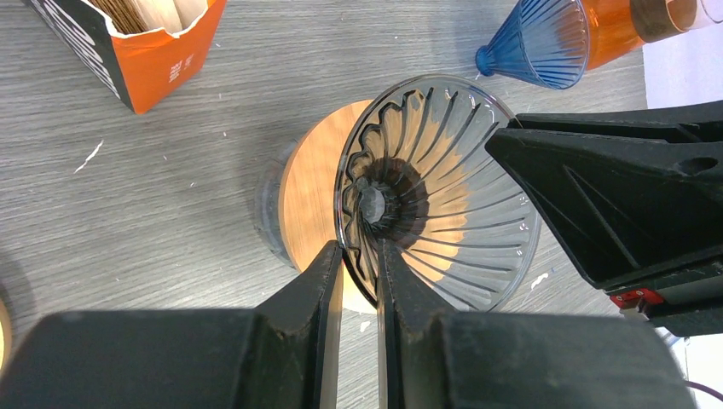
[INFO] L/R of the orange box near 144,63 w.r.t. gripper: Left.
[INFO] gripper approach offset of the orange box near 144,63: 6.0 centimeters.
